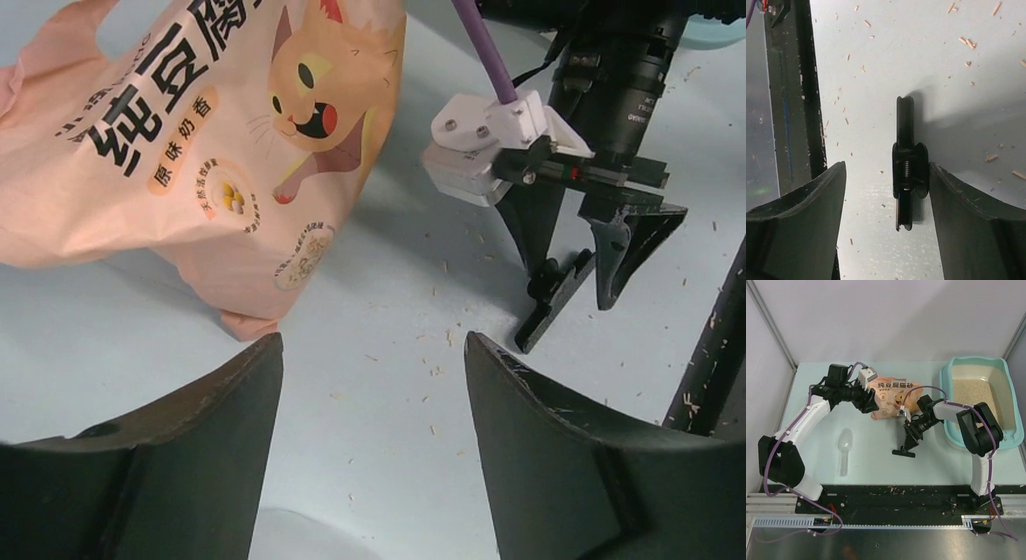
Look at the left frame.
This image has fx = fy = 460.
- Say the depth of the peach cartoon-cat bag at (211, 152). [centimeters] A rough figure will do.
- Depth: 21 centimeters.
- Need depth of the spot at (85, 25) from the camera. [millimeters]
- It's about 224 millimeters away.
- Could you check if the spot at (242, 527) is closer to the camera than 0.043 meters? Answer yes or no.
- No.
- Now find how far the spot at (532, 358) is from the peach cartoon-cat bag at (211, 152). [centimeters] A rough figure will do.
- I get 28 centimeters.
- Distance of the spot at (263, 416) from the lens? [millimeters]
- That's 125 millimeters.
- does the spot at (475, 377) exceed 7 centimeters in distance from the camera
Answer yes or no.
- Yes.
